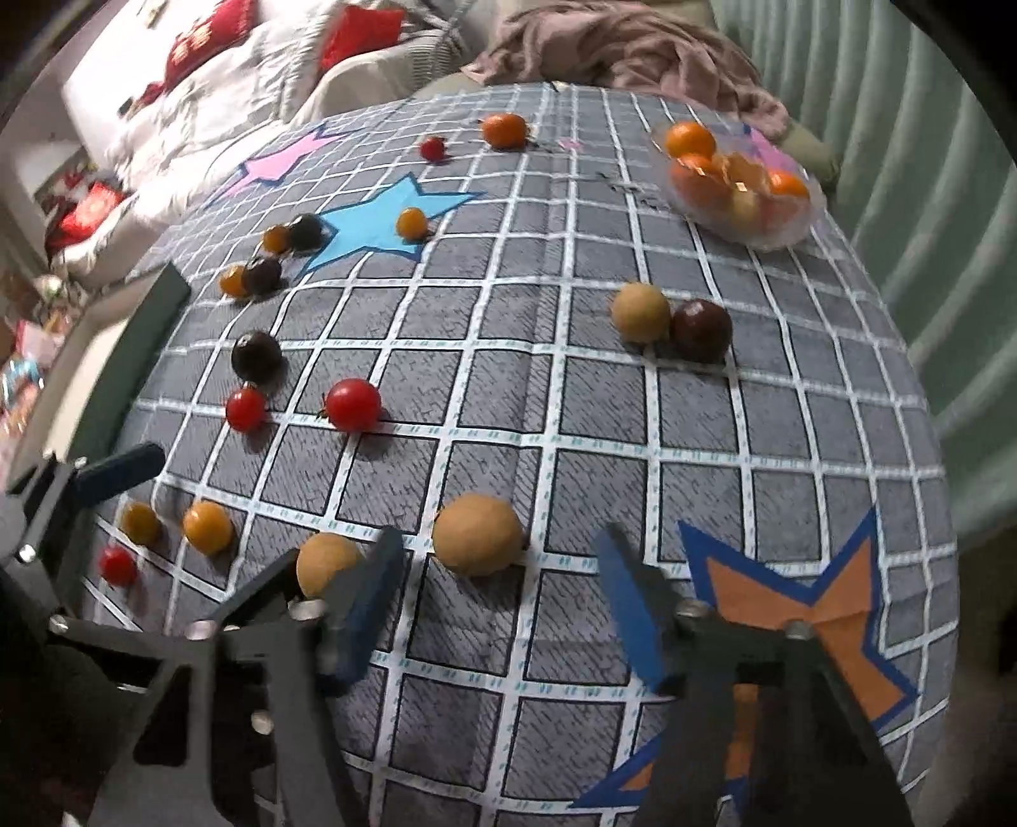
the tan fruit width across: 27 mm
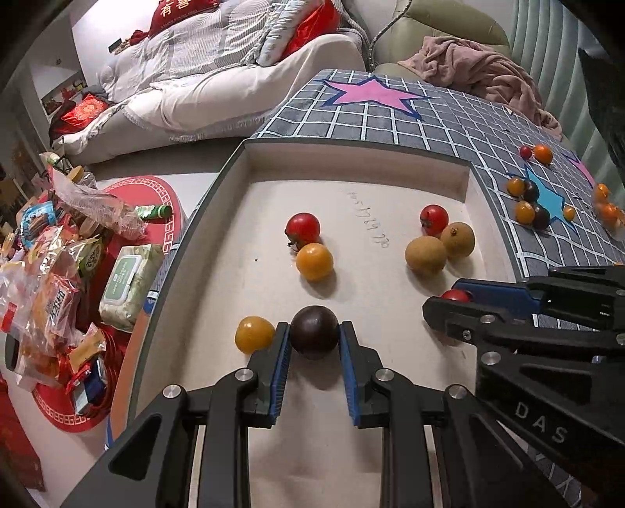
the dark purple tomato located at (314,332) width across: 23 mm
